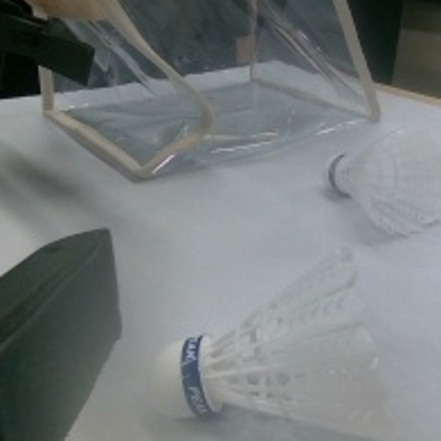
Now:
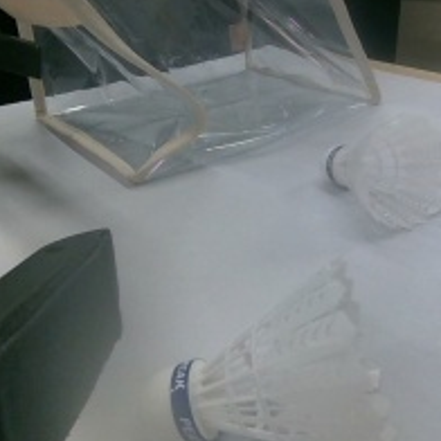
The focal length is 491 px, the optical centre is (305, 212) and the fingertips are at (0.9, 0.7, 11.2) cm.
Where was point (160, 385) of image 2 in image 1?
[172, 354]
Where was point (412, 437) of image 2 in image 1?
[407, 420]
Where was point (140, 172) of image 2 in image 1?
[146, 167]
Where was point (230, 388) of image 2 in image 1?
[239, 359]
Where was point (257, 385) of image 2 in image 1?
[264, 358]
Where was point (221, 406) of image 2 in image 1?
[229, 376]
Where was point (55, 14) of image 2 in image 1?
[80, 8]
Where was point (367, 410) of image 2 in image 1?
[371, 381]
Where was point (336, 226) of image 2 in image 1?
[336, 229]
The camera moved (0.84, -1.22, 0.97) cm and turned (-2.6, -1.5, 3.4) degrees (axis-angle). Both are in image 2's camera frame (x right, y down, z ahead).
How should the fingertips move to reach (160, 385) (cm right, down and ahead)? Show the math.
In image 1: (172, 354)
Lens distortion: small
Corrected for the turn = (172, 354) rotated by (2.6, 1.5, -3.4) degrees = (195, 336)
Parallax in y = 336 − 385 = -49 px
Pixels from centre = 336 − 212 = 124 px
Depth = (focal length × move down − pixels from centre × move ahead) / parallax = (491 × (-1.22) − 124 × 0.97) / (-49) = (-599.02 − 120.28) / (-49) = -719.3 / (-49) = 14.7 cm
Right of the camera = (x − centre x) × depth / focal length = (160 − 305) × 14.7 / 491 = -4.3 cm
Down from the camera = (y − centre y) × depth / focal length = (385 − 212) × 14.7 / 491 = 5.2 cm
Offset = (right, down, depth) − fingertips = (-4.3, 5.2, 14.7) − (0.9, 0.7, 11.2) = (-5.2, 4.5, 3.5) cm
Between the fingers? no
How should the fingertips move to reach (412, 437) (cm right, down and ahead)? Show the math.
In image 1: (407, 420)
Lens distortion: small
Corrected for the turn = (407, 420) rotated by (2.6, 1.5, -3.4) degrees = (430, 389)
Parallax in y = 389 − 437 = -48 px
Pixels from centre = 389 − 212 = 177 px
Depth = (focal length × move down − pixels from centre × move ahead) / parallax = (491 × (-1.22) − 177 × 0.97) / (-48) = (-599.02 − 171.69) / (-48) = -770.71 / (-48) = 16.1 cm
Right of the camera = (x − centre x) × depth / focal length = (412 − 305) × 16.1 / 491 = 3.5 cm
Down from the camera = (y − centre y) × depth / focal length = (437 − 212) × 16.1 / 491 = 7.4 cm
Offset = (right, down, depth) − fingertips = (3.5, 7.4, 16.1) − (0.9, 0.7, 11.2) = (2.6, 6.7, 4.9) cm
Between the fingers? no
